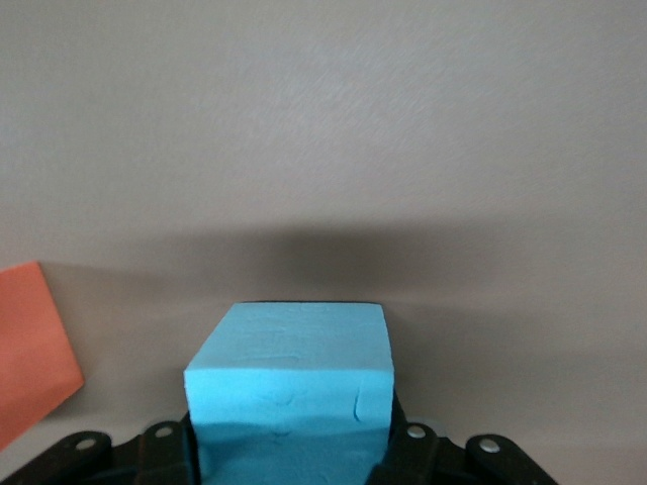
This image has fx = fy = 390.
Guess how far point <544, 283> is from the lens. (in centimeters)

16.2 centimeters

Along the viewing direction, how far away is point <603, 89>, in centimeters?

14.7 centimeters

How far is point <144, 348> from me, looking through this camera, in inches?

6.9 inches

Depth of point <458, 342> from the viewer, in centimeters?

16.9 centimeters

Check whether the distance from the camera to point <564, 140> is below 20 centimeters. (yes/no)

yes

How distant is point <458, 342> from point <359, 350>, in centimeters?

6.9 centimeters

